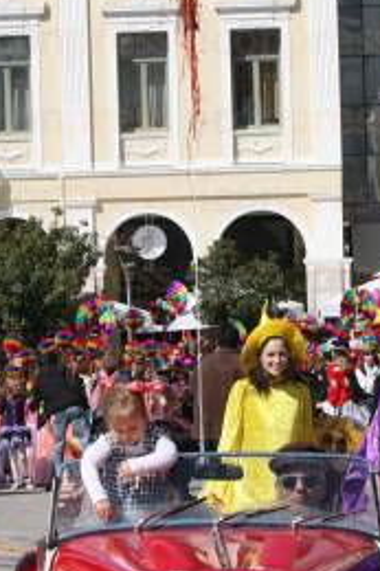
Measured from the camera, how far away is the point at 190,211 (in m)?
47.9

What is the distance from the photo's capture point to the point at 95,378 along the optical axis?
88.2 feet

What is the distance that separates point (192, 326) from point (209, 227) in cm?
1382

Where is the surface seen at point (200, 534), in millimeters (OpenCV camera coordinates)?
(38, 872, 7440)

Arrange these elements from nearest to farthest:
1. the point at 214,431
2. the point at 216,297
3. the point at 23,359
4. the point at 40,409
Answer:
the point at 214,431
the point at 40,409
the point at 23,359
the point at 216,297

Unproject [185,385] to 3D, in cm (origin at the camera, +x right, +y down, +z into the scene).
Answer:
(-5, 121, 2569)

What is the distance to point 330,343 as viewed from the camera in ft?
92.1

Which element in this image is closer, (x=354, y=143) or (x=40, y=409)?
(x=40, y=409)

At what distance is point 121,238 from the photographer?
48.2m

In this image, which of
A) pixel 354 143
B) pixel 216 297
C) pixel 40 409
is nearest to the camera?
pixel 40 409

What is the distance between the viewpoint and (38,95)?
158 ft

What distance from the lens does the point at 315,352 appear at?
26.8 m

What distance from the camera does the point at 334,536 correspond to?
24.6 ft

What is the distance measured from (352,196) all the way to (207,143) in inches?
255

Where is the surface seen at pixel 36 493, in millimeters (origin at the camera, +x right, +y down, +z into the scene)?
(-1933, 2607, 26678)

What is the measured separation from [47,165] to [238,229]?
4.67 metres

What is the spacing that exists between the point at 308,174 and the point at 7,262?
29.4 ft

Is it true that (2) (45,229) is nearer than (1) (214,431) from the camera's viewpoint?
No

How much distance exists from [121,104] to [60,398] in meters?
26.8

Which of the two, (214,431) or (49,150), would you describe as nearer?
(214,431)

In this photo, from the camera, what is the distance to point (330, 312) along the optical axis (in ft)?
126

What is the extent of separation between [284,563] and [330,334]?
21666 millimetres

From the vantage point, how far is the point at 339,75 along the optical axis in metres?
50.3
